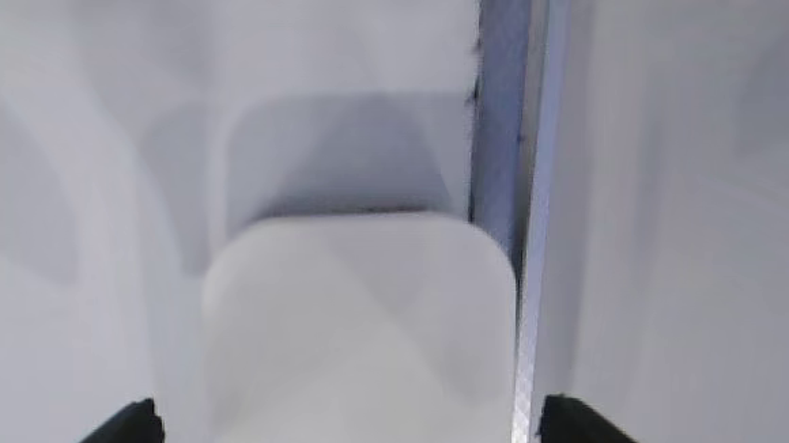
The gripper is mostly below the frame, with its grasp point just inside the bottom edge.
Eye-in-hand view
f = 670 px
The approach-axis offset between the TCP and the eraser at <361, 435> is 0.01 m.
